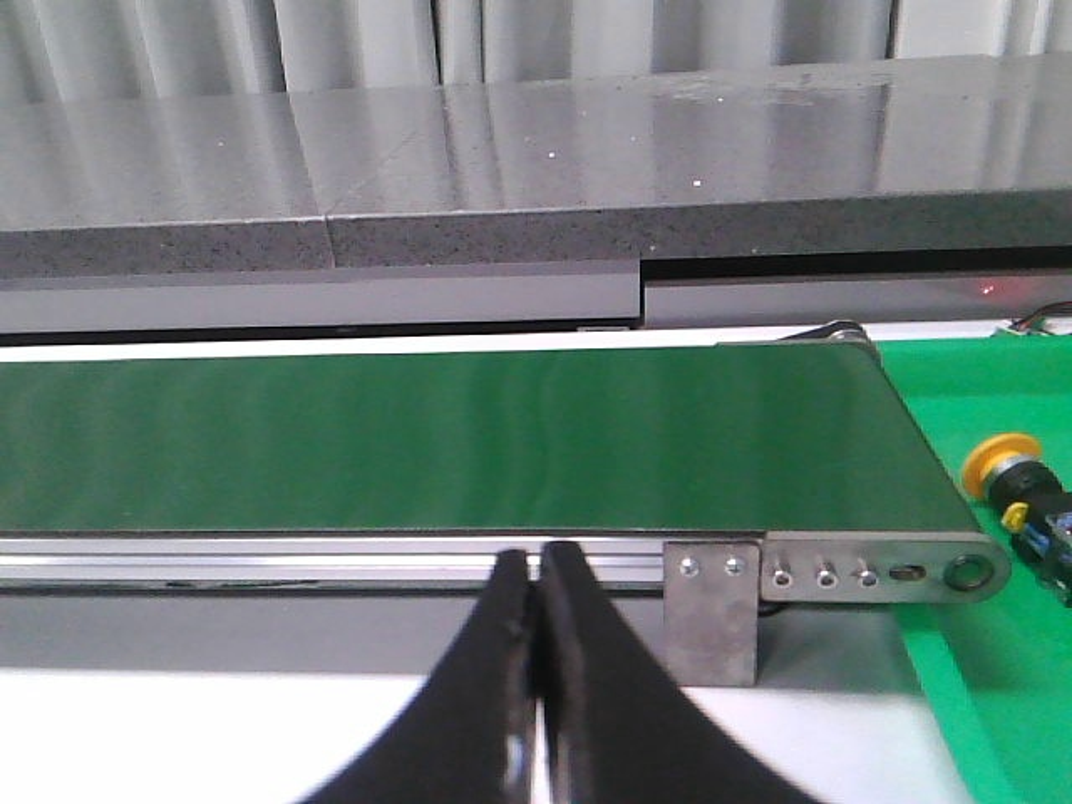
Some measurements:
Prompt: Mirror the photo across its vertical centre line. From the button seen at <1015, 491>, which way is the metal bracket now, right or left? Return JSON.
Response: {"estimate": "right"}

Prompt: If the button seen at <1015, 491> and the metal bracket were swept rightward together in the camera's view, which of the metal bracket or the button seen at <1015, 491> would be at the back, liable to be bumped from behind? Return JSON.
Response: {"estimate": "the metal bracket"}

